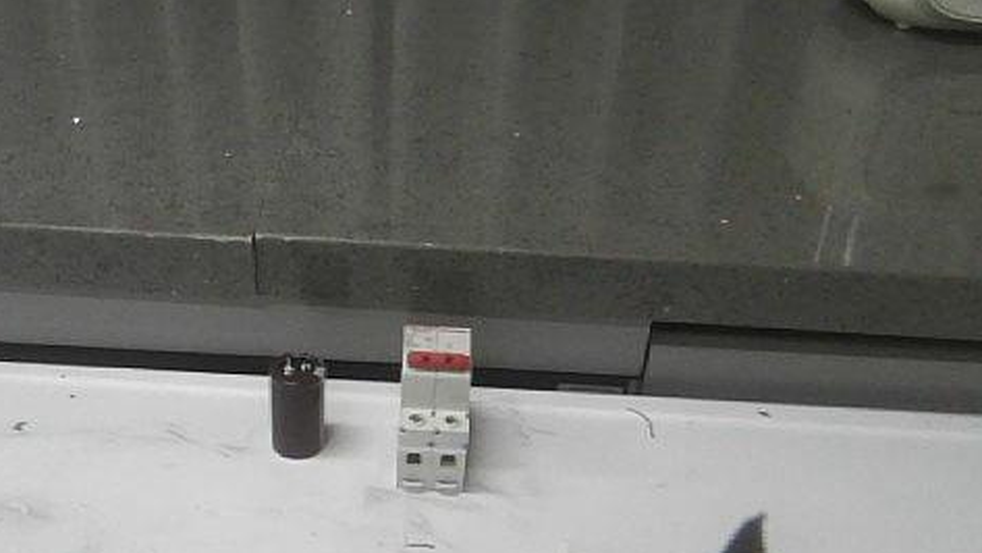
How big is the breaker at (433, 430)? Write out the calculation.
Physical span ≈ 8.6 cm
Endpoints: (431, 490), (439, 326)
Apparent span = √((439 − 431)² + (490 − 326)²) = 164 px
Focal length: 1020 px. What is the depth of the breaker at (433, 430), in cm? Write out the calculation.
Distance from the camera = focal length × physical span ÷ apparent span = 1020 × 8.6 ÷ 164 = 53.5 cm
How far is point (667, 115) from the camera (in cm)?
72.9
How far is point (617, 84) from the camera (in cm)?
78.0
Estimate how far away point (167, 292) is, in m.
0.584
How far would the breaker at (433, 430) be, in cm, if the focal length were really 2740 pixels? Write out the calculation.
Distance from the camera = focal length × physical span ÷ apparent span = 2740 × 8.6 ÷ 164 = 143.7 cm
